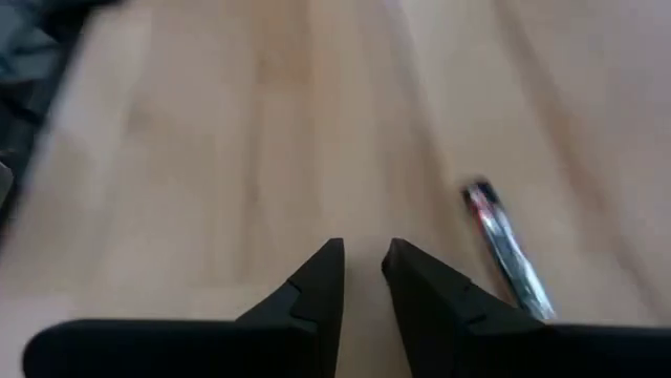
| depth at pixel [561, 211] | 10.2 centimeters |
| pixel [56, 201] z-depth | 14.6 centimeters |
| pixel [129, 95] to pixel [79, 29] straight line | 6.8 centimeters |
